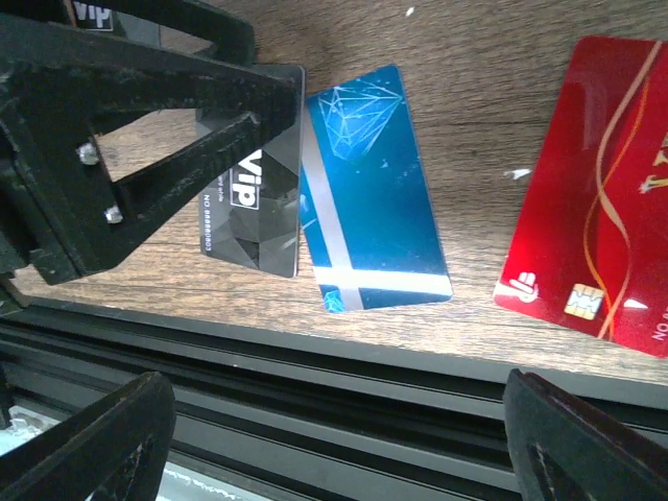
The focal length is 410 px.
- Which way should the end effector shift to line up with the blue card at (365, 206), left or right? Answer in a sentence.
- Horizontally, the blue card at (365, 206) is offset from the gripper to the right.
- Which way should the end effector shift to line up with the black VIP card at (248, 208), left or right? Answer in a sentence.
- Horizontally, the black VIP card at (248, 208) is offset from the gripper to the left.
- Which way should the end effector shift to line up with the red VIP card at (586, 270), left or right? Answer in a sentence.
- Horizontally, the red VIP card at (586, 270) is offset from the gripper to the right.
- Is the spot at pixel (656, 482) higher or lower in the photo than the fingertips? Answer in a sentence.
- In the photo, the spot at pixel (656, 482) appears lower than the fingertips.
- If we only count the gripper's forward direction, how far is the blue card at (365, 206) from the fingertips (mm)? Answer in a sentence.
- The axial distance from the jaws to the blue card at (365, 206) is 75 millimeters.
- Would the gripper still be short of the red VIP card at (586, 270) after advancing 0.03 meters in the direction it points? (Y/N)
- Y
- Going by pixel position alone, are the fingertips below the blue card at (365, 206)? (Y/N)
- Y.
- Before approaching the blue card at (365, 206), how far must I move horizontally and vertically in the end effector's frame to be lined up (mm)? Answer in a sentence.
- The gripper should go 10 millimeters to the right and 21 millimeters up.
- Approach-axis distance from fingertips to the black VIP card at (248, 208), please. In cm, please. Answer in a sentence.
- To be level with the black VIP card at (248, 208), the gripper must still advance 9.7 centimeters.
